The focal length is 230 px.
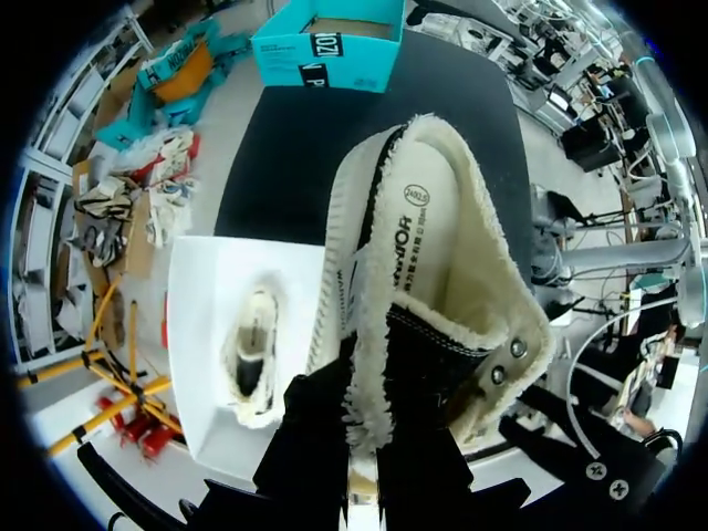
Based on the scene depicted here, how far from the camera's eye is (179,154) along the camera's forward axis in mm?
905

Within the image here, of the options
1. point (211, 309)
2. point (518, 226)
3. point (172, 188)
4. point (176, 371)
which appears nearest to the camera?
point (176, 371)

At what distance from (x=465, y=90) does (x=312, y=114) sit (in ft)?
1.440

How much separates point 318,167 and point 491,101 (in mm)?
569

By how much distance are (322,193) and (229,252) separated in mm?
198

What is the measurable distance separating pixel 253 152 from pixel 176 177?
36.85 inches

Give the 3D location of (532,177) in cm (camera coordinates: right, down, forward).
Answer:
(136.7, -74.4, 136.7)

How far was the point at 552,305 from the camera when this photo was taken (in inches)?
37.55

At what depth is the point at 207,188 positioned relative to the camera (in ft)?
3.165

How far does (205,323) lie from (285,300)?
164 mm

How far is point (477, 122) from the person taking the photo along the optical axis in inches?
17.99

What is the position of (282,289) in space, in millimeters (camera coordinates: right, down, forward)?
(-131, 30, 383)

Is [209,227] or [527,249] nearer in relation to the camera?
[527,249]

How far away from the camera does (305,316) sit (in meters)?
0.387

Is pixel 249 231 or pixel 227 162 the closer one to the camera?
pixel 249 231

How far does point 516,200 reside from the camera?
464mm

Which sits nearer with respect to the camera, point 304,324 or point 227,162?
point 304,324

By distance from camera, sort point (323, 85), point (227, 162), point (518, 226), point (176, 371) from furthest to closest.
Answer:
1. point (227, 162)
2. point (518, 226)
3. point (323, 85)
4. point (176, 371)

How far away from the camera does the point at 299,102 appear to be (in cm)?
39.7

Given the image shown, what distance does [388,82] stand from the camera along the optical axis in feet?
1.398

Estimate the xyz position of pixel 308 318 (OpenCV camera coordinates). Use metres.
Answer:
(-0.088, 0.079, 0.388)

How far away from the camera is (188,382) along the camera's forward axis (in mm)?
267

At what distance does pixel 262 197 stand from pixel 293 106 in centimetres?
22.1
